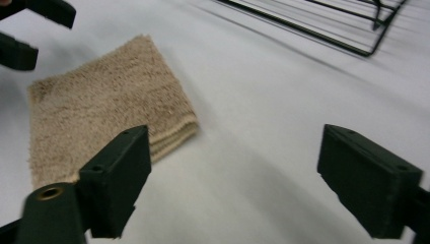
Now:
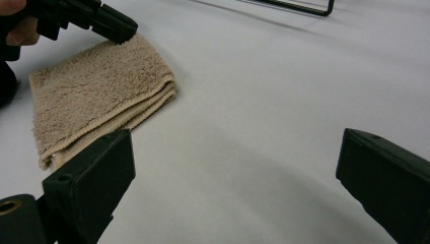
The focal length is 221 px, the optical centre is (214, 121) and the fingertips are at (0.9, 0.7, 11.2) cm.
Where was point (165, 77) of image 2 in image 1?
[186, 117]
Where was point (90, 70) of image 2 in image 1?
[98, 91]
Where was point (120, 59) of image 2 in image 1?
[132, 82]
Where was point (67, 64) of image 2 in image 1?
[71, 79]
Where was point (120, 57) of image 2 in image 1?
[132, 79]
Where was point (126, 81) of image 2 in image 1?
[140, 114]
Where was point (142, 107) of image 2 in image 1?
[158, 146]
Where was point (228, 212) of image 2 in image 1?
out of view
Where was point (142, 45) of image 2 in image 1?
[159, 68]
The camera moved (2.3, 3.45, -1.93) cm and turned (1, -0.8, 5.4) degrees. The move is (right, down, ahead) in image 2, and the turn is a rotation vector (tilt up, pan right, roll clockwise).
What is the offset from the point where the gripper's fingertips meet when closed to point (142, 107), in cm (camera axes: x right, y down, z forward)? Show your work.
Same point in image 1: (158, 146)
Lens distortion: small
Corrected for the turn = (158, 146) rotated by (-1, 0.8, -5.4) degrees = (164, 155)
Shift in y = 155 - 107 = 48 px
Pixels from centre = 155 - 121 = 34 px
Depth = (focal length * move down - pixels from centre * move ahead) / shift = (221 * 3.45 - 34 * (-1.93)) / 48 = (762.45 - (-65.62)) / 48 = 828.07 / 48 = 17.3 cm
Right of the camera = (x - centre x) * depth / focal length = (142 - 214) * 17.3 / 221 = -5.6 cm
Down from the camera = (y - centre y) * depth / focal length = (107 - 121) * 17.3 / 221 = -1.1 cm
Offset = (right, down, depth) - fingertips = (-5.6, -1.1, 17.3) - (0.9, 0.7, 11.2) = (-6.5, -1.8, 6.1) cm
Between the fingers? no
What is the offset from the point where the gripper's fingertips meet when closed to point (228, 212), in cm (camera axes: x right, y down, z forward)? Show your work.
Same point in image 1: out of view, so can't triangulate
Depth ~ 12.8 cm
Right of the camera = (x - centre x) * depth / focal length = (228 - 214) * 12.8 / 221 = 0.8 cm
Down from the camera = (y - centre y) * depth / focal length = (212 - 121) * 12.8 / 221 = 5.3 cm
Offset = (right, down, depth) - fingertips = (0.8, 5.3, 12.8) - (0.9, 0.7, 11.2) = (-0.1, 4.6, 1.6) cm
Between the fingers? no
